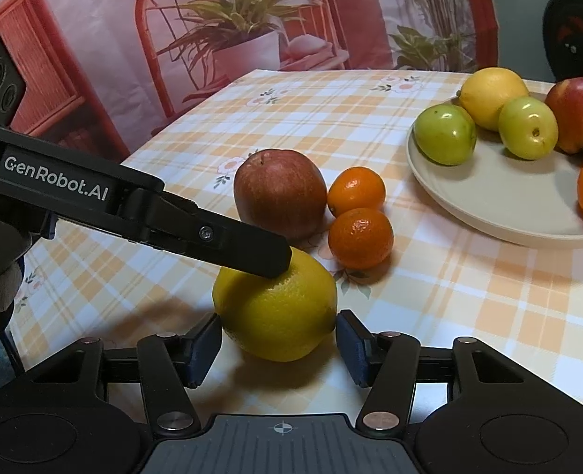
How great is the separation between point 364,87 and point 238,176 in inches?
10.48

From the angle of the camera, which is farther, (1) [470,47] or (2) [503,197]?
(1) [470,47]

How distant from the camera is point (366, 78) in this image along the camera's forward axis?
437 millimetres

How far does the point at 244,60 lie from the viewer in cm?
64.8

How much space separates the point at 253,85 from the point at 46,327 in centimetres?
47.8

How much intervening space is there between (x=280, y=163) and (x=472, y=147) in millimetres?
139

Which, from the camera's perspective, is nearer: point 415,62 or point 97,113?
point 97,113

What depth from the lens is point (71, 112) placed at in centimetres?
57.5

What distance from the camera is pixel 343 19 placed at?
65.6 centimetres

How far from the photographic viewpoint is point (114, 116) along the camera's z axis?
2.039ft

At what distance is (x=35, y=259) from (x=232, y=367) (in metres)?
0.34

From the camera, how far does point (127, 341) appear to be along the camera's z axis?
217 millimetres

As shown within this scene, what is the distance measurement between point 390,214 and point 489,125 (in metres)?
0.12

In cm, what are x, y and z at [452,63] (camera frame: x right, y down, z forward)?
(43.3, -46.0, 77.5)

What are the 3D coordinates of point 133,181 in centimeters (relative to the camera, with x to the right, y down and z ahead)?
(-4.4, -1.6, 9.0)

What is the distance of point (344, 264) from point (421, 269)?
0.04 m

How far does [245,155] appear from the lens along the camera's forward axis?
0.36 metres

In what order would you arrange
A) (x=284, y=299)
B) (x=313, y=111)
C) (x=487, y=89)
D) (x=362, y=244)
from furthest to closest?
(x=313, y=111), (x=487, y=89), (x=362, y=244), (x=284, y=299)

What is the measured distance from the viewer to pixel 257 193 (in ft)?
0.69

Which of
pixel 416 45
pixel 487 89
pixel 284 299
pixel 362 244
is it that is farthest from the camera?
pixel 416 45

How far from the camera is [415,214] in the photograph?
22.3cm

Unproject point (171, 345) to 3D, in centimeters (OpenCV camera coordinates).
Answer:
(-3.6, 3.3, 9.7)

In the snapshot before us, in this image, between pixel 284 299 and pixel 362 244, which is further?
pixel 362 244
